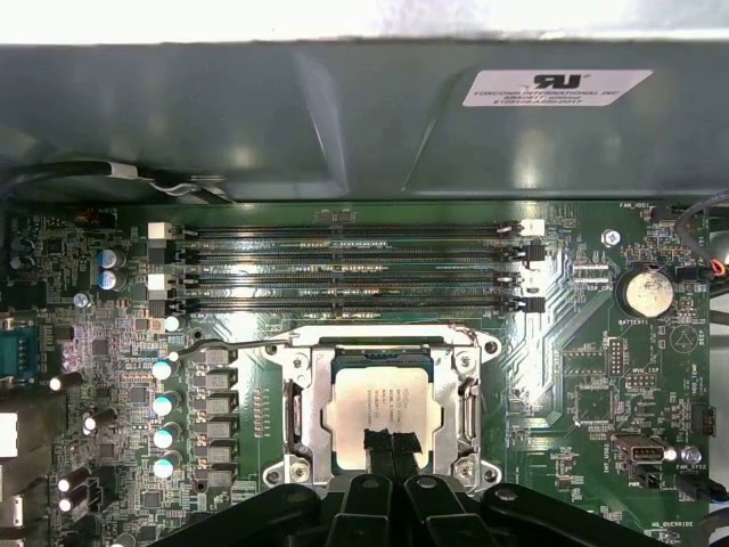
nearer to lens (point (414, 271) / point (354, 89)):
Point (354, 89)
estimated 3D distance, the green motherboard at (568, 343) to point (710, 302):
7 cm
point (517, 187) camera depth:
18 cm
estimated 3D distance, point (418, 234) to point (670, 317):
12 cm
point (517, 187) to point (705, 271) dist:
9 cm
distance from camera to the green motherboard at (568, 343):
20 cm
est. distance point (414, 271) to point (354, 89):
12 cm
